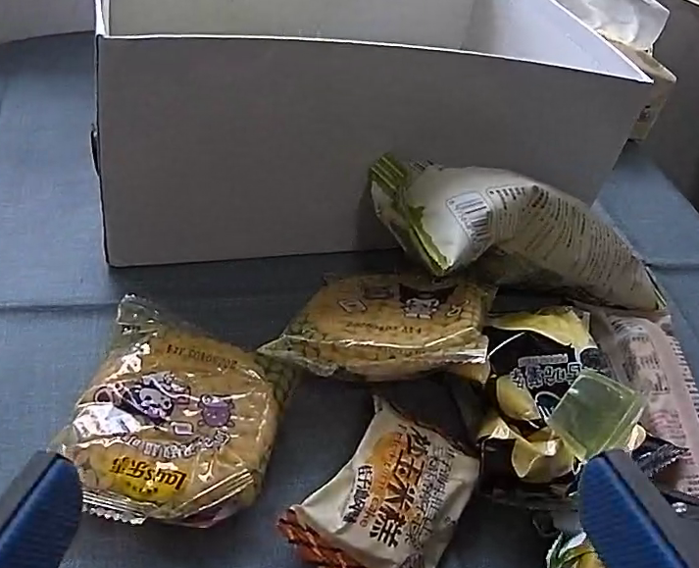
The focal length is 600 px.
From where this photo was taken, how far away is the spot at pixel 137,28?
A. 5 in B. 3 in C. 9 in D. 15 in
=> D
From where this photo was taken, how far away is the spot at pixel 324,413?
A. 5 in B. 10 in
=> B
From where this photo was taken, how far away is the spot at pixel 426,444?
A. 9 in B. 5 in C. 2 in D. 3 in
=> A
From where this photo was taken, how far away is the spot at pixel 54,116?
A. 26 in B. 14 in
=> B
From where this photo was taken, how far away is the spot at pixel 218,457?
A. 16 in B. 4 in C. 8 in
=> C
From where this photo was taken, how far away is the spot at pixel 266,471?
A. 21 in B. 13 in C. 8 in D. 5 in
=> C
Give me the depth of the spot at pixel 307,48.
A. 5 in B. 9 in
=> B
